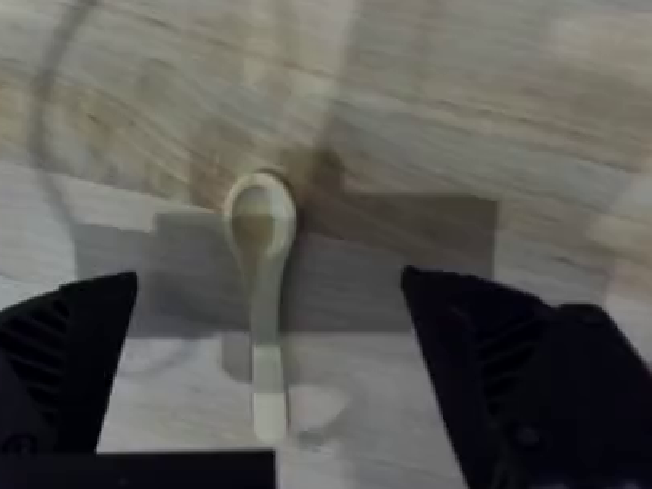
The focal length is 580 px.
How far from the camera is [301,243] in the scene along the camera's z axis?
205 mm

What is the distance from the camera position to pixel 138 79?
182 mm

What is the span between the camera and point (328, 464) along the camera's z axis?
244 mm

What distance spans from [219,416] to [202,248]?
7.4 cm

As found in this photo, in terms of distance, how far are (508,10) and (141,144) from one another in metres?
0.12

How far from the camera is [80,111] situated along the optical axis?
0.18m

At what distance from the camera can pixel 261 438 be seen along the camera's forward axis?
9.16 inches

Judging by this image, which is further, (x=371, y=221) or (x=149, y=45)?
(x=371, y=221)

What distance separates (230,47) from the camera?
17.8 cm

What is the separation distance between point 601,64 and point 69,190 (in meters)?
0.17

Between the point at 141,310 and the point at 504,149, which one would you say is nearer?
the point at 504,149

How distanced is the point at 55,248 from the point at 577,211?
0.18 meters

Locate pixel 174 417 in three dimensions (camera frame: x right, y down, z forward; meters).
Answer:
(-0.062, 0.071, 0.235)

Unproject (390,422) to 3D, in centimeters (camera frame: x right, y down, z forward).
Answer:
(2.5, 7.0, 23.6)

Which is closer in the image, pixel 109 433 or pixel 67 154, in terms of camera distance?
pixel 67 154

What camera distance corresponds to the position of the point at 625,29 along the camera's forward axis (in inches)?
7.07

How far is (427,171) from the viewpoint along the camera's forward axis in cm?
19.6
